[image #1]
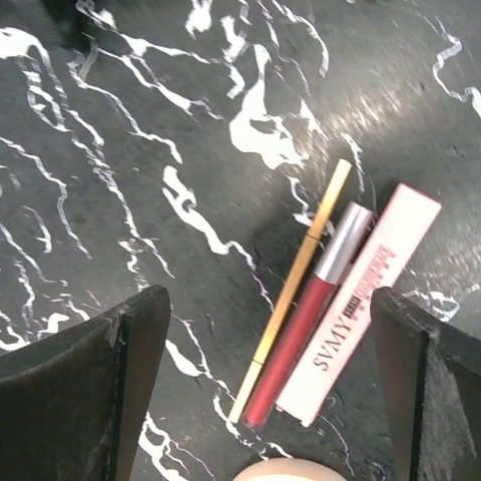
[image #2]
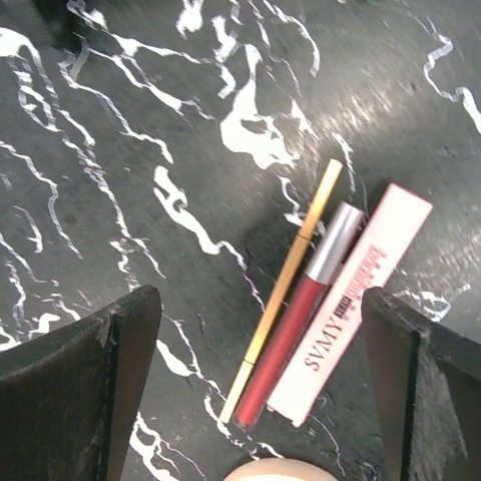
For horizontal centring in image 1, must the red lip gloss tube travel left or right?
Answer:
left
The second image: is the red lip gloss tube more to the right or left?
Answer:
right
